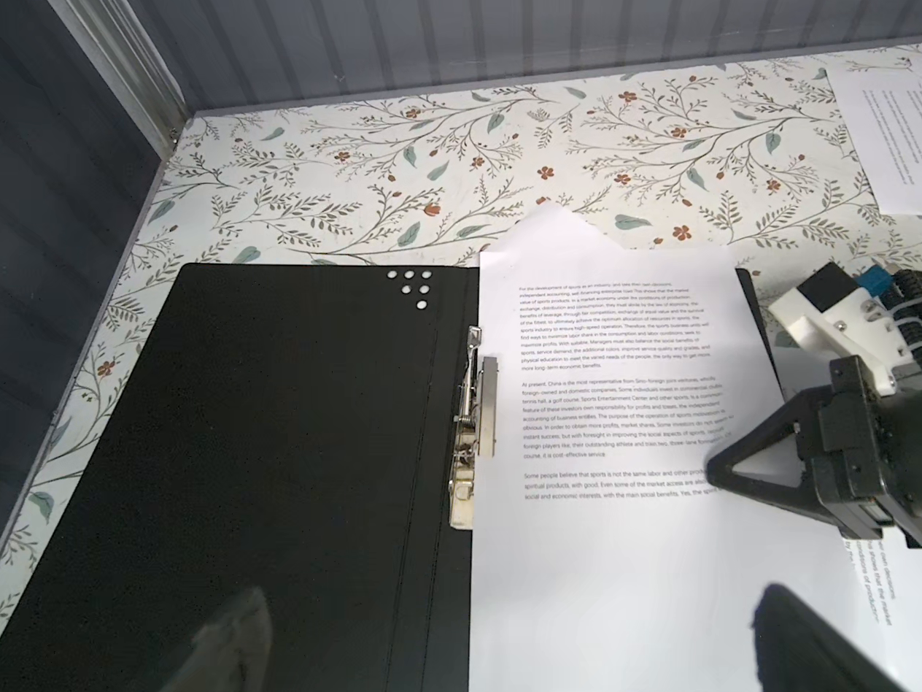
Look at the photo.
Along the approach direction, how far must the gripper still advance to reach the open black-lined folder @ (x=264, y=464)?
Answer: 20.6 cm
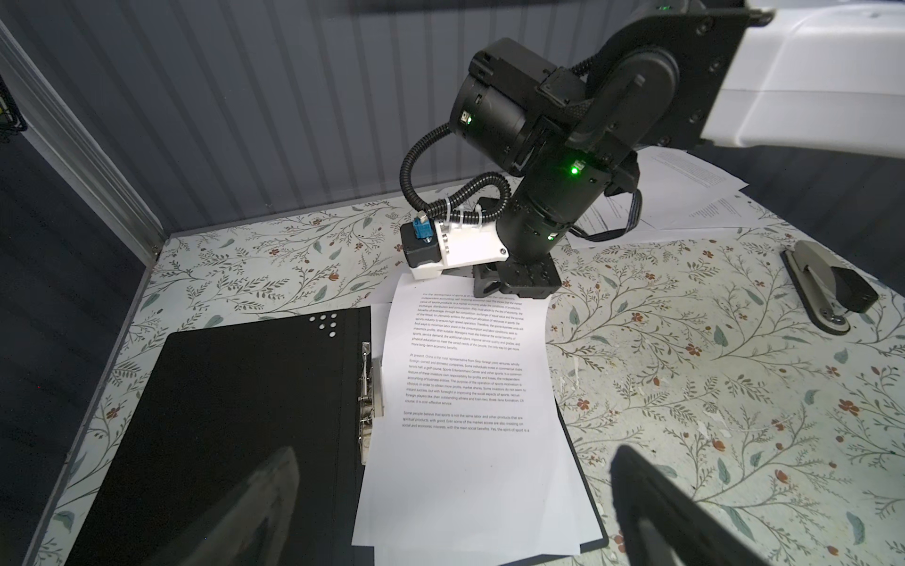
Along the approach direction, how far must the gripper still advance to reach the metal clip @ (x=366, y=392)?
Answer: 22.6 cm
